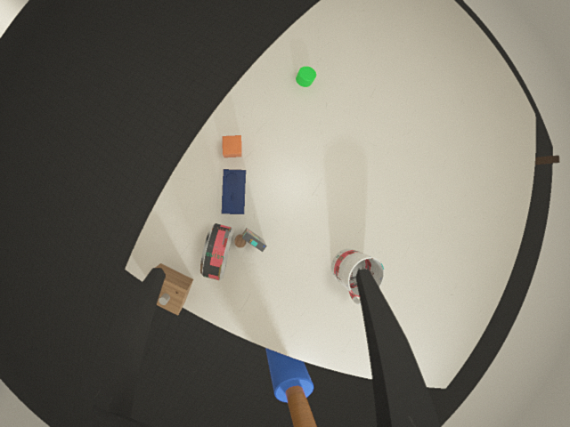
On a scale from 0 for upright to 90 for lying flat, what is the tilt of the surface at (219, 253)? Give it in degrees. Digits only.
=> 79
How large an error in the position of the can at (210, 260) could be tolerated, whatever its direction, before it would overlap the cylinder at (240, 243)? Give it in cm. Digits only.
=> 0.5
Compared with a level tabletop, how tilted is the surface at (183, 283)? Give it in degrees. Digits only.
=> 89
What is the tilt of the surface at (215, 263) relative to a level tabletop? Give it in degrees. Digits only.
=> 9
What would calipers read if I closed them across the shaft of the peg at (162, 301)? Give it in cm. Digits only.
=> 1.3
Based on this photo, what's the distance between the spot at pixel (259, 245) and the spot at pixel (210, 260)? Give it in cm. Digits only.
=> 7.6
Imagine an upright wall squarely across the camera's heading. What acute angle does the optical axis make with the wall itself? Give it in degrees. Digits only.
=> 11
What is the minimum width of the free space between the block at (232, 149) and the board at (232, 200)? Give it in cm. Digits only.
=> 2.0
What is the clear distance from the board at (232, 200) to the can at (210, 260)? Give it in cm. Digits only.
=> 2.3
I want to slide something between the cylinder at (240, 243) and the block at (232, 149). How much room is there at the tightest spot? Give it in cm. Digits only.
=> 13.2
